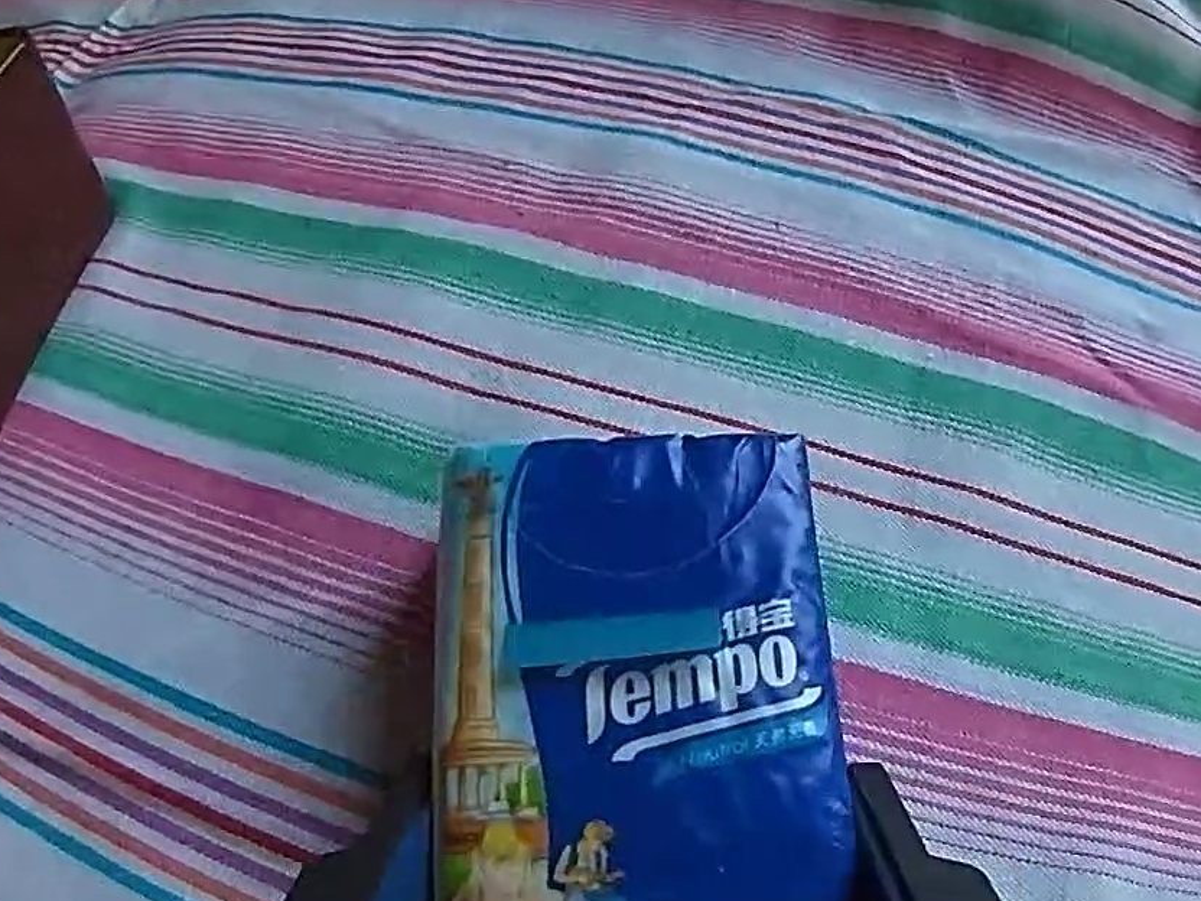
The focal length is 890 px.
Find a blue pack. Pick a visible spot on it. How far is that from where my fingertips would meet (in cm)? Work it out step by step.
Where the fingertips would meet: pixel (647, 791), depth: about 12.9 cm
Blue pack: pixel (635, 744), depth: about 10.3 cm
Forward = object depth - fingertip depth = 10.3 - 12.9 = -2.6 cm
Right of the fingertips: about -0.2 cm
Down from the fingertips: about -1.3 cm
Total distance = sqrt(forward^2 + right^2 + down^2) = sqrt((-2.6)^2 + (-0.2)^2 + (-1.3)^2) = 2.9 cm
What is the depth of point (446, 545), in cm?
11.5
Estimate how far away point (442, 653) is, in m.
0.11
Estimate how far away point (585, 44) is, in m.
0.21
